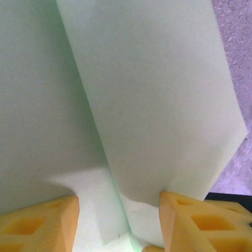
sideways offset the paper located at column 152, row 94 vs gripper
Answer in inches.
With respect to the gripper tips, the lateral displacement of the paper located at column 152, row 94 is 0.6 inches right.

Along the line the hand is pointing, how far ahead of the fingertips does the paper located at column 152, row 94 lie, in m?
The paper located at column 152, row 94 lies ahead of the gripper tips, along the gripper axis, by 0.016 meters.

